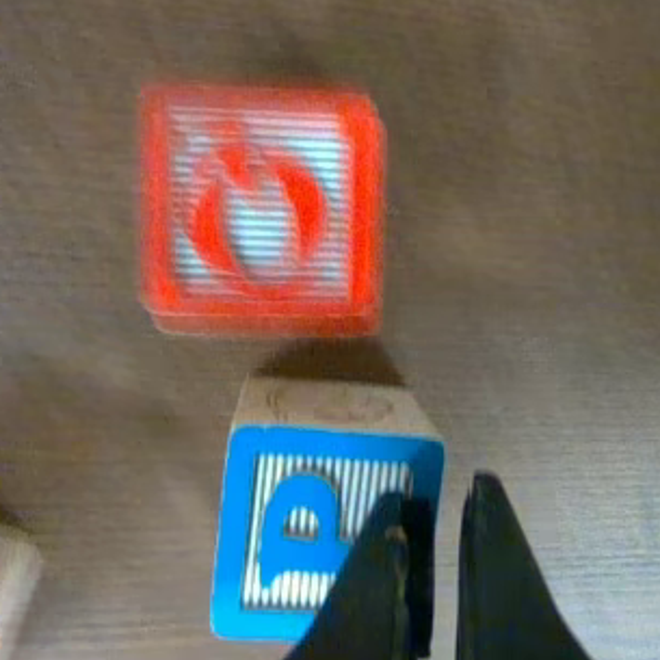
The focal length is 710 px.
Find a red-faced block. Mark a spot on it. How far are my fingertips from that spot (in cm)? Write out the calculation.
Where the fingertips would meet: pixel (412, 526), depth ≈ 9.5 cm
Red-faced block: pixel (260, 156), depth ≈ 9.3 cm
Ahead = object depth − fingertip depth = 9.3 − 9.5 = -0.2 cm
Right of the fingertips ≈ -2.0 cm
Down from the fingertips ≈ -5.0 cm
Straight-line distance = √(ahead² + right² + down²) = √((-0.2)² + (-2.0)² + (-5.0)²) = 5.4 cm
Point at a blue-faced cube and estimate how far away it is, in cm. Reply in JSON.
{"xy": [334, 440], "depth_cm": 9.3}
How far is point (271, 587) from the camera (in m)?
0.09
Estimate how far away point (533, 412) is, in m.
0.13
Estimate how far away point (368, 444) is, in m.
0.09
